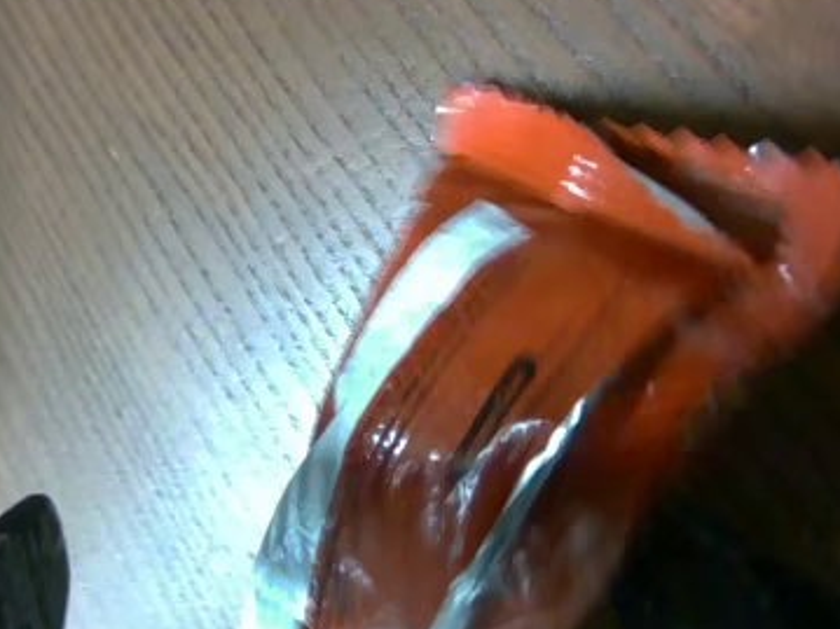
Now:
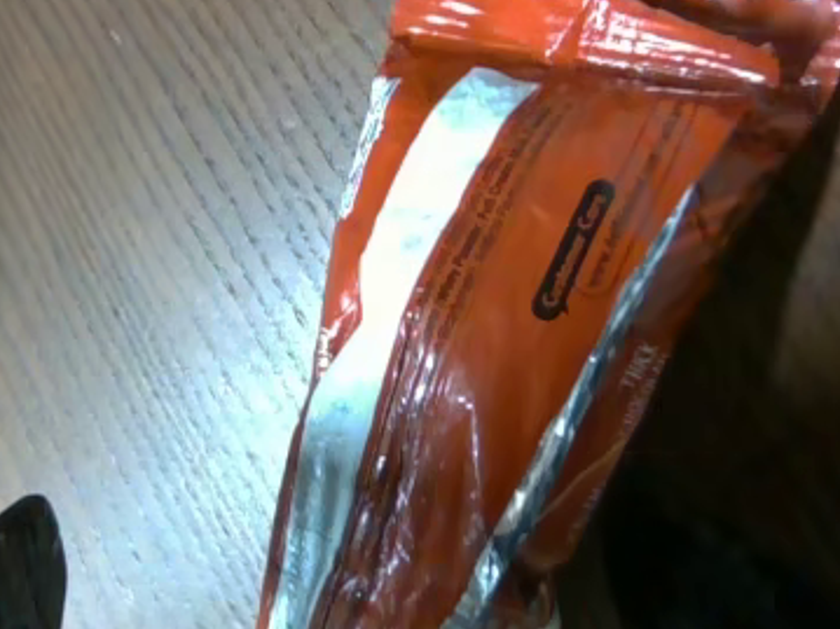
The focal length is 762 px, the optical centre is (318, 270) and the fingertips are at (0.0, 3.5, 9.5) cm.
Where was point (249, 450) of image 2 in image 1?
[249, 550]
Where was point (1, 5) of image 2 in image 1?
[4, 119]
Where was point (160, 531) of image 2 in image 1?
out of view
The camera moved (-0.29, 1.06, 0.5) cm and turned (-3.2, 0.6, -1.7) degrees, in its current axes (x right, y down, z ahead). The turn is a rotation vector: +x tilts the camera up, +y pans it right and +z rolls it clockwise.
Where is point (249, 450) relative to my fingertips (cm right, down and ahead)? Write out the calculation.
Match in image 1: (249, 550)
Lens distortion: small
Corrected for the turn = (249, 550) rotated by (3.2, -0.6, 1.7) degrees = (235, 501)
Disparity in y = 501 - 450 = 51 px
Pixels from centre = 501 - 270 = 231 px
Depth = (focal length × move down - pixels from centre × move ahead) / disparity = (762 × 1.06 - 231 × 0.5) / 51 = (807.72 - 115.5) / 51 = 692.22 / 51 = 13.6 cm
Right of the camera = (x - centre x) × depth / focal length = (249 - 318) × 13.6 / 762 = -1.2 cm
Down from the camera = (y - centre y) × depth / focal length = (450 - 270) × 13.6 / 762 = 3.2 cm
From the fingertips = (right, down, depth) - fingertips = (-1.2, 3.2, 13.6) - (0.0, 3.5, 9.5) = (-1.2, -0.3, 4.1) cm
Between the fingers? no
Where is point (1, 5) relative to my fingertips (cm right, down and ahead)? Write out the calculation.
Match in image 1: (4, 119)
Lens distortion: small
Corrected for the turn = (4, 119) rotated by (3.2, -0.6, 1.7) degrees = (-4, 64)
Disparity in y = 64 - 5 = 59 px
Pixels from centre = 64 - 270 = -206 px
Depth = (focal length × move down - pixels from centre × move ahead) / disparity = (762 × 1.06 - (-206) × 0.5) / 59 = (807.72 - (-103)) / 59 = 910.72 / 59 = 15.4 cm
Right of the camera = (x - centre x) × depth / focal length = (1 - 318) × 15.4 / 762 = -6.4 cm
Down from the camera = (y - centre y) × depth / focal length = (5 - 270) × 15.4 / 762 = -5.4 cm
From the fingertips = (right, down, depth) - fingertips = (-6.4, -5.4, 15.4) - (0.0, 3.5, 9.5) = (-6.4, -8.9, 5.9) cm
Between the fingers? no
